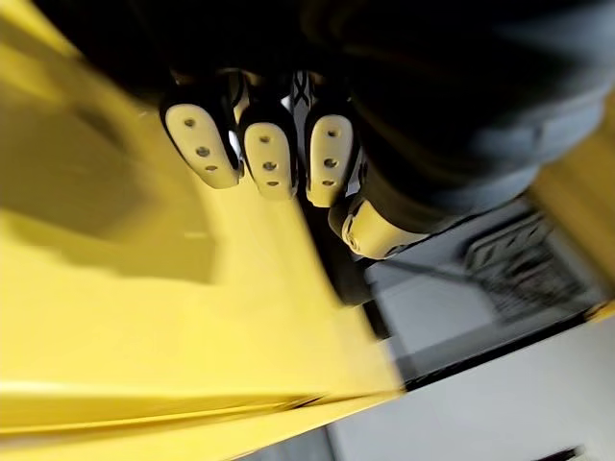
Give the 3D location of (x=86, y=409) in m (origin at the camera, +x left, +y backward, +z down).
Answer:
(0.053, -0.067, 0.040)

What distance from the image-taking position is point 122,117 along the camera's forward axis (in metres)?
0.103

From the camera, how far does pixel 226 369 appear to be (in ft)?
0.364

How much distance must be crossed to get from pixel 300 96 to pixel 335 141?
0.028m

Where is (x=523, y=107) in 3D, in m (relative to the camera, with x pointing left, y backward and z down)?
(-0.035, -0.048, -0.022)

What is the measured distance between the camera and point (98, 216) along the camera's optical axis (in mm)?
79

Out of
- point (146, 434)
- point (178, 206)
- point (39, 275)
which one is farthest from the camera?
point (178, 206)

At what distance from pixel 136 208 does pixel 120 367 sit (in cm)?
4.8

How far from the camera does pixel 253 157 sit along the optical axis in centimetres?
9.3

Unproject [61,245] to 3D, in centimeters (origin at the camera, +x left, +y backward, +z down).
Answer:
(5.9, -6.7, 0.2)

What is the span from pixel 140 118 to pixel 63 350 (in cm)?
8.9

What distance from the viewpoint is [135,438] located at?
8.1 centimetres

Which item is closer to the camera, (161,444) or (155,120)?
(161,444)

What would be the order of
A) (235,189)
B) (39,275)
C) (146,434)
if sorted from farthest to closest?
(235,189) > (146,434) > (39,275)

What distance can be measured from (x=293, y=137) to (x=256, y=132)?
0.040 feet

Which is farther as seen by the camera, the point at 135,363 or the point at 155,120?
the point at 155,120

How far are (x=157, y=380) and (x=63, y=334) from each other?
1.12 inches

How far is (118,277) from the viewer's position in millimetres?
79

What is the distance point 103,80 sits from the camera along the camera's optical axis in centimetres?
9.5

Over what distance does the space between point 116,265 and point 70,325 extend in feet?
0.065

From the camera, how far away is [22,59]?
0.077 metres

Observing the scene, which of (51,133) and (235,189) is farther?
(235,189)

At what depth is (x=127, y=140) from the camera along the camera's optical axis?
10.1 centimetres
